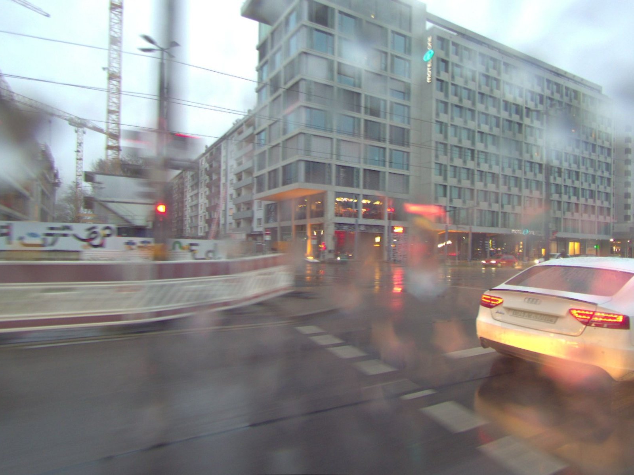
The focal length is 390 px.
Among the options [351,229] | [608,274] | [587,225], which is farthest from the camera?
[587,225]

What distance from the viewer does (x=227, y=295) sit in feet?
24.9

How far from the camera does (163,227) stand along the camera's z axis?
6454 millimetres

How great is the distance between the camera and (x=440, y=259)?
4670 centimetres

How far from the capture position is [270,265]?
27.8ft

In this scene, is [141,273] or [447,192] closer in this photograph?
[141,273]

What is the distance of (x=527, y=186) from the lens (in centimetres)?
6562

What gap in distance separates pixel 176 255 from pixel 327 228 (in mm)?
41292

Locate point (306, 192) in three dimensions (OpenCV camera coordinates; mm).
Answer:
(-1481, -5761, 51737)

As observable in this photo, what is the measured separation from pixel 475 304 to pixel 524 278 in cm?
60

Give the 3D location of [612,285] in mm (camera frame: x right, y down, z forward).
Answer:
(2929, 463, 3979)

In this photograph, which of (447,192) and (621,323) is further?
(447,192)

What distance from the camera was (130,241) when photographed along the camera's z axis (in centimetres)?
600

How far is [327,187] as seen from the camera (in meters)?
47.6

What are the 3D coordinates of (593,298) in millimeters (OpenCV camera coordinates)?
(2601, 555, 3768)

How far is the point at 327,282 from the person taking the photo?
42.2 metres

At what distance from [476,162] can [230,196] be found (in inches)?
2296

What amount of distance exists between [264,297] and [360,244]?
34.2 m

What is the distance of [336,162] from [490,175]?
89.7ft

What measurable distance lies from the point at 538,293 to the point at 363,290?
6.92 meters

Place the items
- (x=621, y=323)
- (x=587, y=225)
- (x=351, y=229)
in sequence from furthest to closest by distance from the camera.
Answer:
(x=587, y=225) > (x=351, y=229) > (x=621, y=323)

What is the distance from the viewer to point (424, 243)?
185 feet

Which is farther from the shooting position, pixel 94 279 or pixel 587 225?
pixel 587 225
